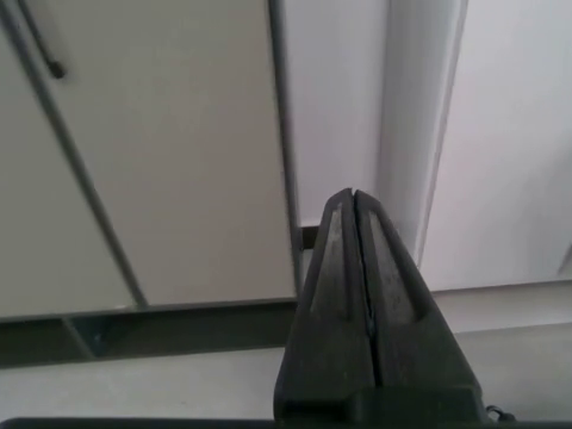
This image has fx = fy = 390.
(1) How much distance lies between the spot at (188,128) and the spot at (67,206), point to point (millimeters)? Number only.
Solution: 245
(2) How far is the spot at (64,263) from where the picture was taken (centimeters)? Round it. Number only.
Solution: 72
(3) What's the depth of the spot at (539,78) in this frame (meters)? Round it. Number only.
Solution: 0.51
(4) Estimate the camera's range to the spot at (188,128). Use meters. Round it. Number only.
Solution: 0.57
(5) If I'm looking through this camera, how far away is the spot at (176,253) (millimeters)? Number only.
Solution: 705
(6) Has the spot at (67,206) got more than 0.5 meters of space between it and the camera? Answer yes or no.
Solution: yes
